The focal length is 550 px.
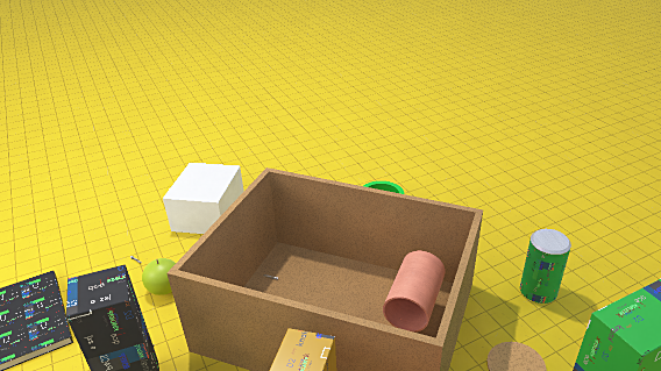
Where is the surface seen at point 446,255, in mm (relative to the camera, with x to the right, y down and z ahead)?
(206, 124, 956)

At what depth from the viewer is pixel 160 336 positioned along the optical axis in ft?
3.019

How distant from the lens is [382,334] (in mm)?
691

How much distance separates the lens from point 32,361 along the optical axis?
35.15 inches

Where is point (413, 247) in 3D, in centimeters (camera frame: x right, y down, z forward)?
(15.1, 11.1, 97.5)

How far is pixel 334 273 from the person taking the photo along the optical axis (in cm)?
102.0

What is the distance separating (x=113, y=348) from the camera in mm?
739

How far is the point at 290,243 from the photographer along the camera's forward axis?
1.094 m

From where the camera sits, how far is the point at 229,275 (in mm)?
947

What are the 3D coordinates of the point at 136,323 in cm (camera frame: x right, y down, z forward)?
(-25.1, 18.1, 73.1)

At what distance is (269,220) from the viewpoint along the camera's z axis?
1.051 m

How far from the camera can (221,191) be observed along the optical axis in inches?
44.03
